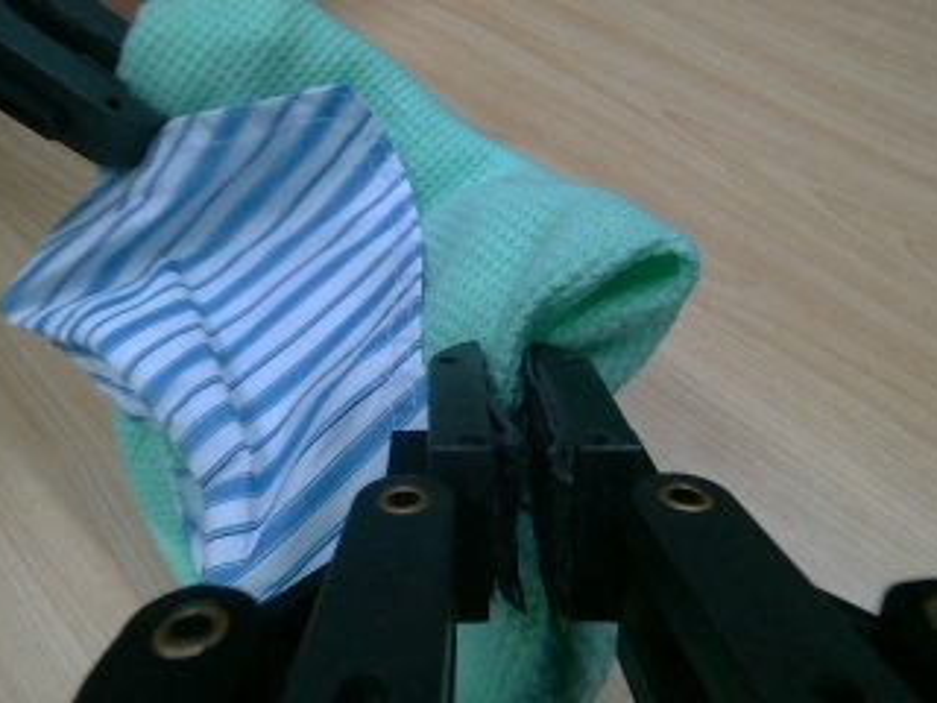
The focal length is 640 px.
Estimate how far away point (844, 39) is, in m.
0.324
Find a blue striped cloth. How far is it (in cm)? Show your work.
Position in the image: (221, 285)
Edges: (147, 417), (415, 213)
Apparent size = √((415 - 147)² + (417 - 213)²) = 337 px
Real size ≈ 7.3 cm
Depth = focal length × real size / apparent size = 640 × 7.3 / 337 = 13.9 cm
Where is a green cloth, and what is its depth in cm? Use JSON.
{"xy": [557, 265], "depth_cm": 10.2}
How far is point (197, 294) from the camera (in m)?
0.150
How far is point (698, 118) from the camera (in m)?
0.295
